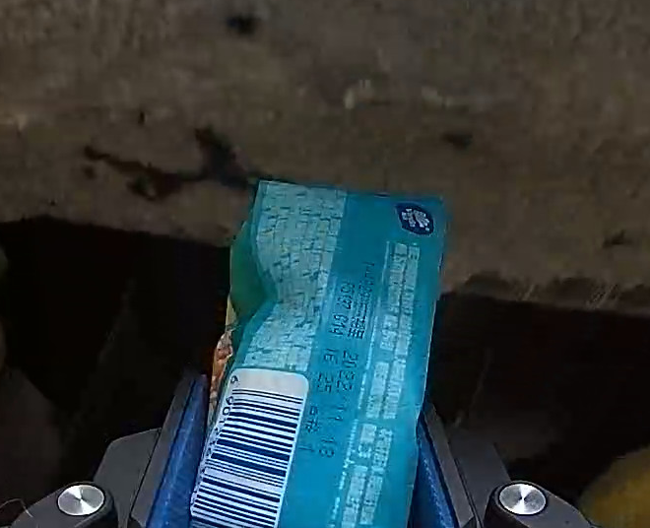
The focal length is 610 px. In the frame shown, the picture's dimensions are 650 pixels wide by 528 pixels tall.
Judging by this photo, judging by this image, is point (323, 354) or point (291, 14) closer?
point (323, 354)

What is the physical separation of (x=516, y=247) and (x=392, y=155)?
5.8 cm

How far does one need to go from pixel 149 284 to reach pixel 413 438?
25.5 centimetres

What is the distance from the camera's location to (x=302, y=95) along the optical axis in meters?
0.157

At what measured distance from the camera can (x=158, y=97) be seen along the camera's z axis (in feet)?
0.570

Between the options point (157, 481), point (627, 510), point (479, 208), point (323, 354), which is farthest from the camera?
point (627, 510)

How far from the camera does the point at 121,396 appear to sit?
0.309 m

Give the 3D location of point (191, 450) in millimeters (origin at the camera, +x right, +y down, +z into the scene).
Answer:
(-22, 31, 95)

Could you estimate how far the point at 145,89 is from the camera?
17.1 cm

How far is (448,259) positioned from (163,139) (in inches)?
4.20

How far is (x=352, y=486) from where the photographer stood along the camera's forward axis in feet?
0.302

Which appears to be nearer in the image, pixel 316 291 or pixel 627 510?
pixel 316 291

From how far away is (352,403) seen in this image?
9.9cm

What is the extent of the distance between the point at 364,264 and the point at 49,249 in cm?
53.8

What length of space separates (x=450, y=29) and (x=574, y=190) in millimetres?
65

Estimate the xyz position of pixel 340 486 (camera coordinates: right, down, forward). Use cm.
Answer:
(0.3, 3.5, 9.2)

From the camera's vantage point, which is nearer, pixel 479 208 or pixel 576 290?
pixel 479 208

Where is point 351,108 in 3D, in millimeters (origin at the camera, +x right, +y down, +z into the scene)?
(7, -41, 156)

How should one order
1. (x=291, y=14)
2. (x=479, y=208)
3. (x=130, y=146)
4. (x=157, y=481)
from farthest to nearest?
(x=130, y=146) → (x=479, y=208) → (x=291, y=14) → (x=157, y=481)

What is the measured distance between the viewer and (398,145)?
16.6cm

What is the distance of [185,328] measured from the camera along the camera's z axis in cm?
32.1

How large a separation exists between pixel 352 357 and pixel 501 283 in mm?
131

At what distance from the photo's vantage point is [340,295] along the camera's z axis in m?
0.111
